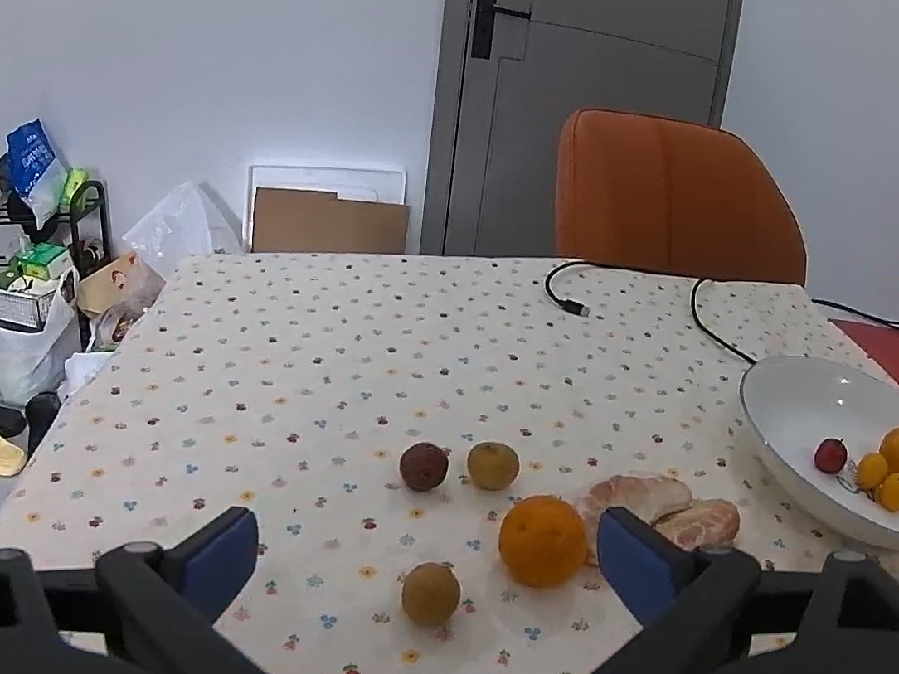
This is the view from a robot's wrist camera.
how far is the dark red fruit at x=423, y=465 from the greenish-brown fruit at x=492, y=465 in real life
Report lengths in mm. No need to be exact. 37 millimeters
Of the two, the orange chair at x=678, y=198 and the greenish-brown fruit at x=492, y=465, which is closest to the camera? the greenish-brown fruit
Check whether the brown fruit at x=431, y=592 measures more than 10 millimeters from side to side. yes
